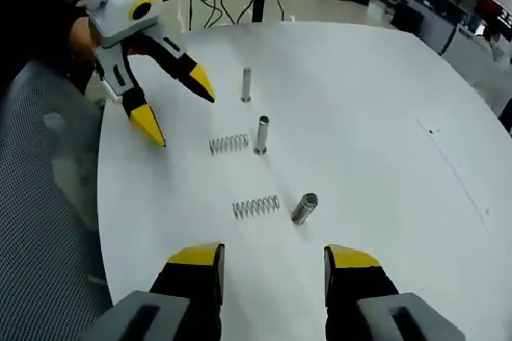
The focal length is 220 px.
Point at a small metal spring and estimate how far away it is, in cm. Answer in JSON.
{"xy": [269, 204], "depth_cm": 25.1}
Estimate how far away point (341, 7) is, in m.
3.353
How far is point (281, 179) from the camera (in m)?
0.272
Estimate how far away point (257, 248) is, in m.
0.219
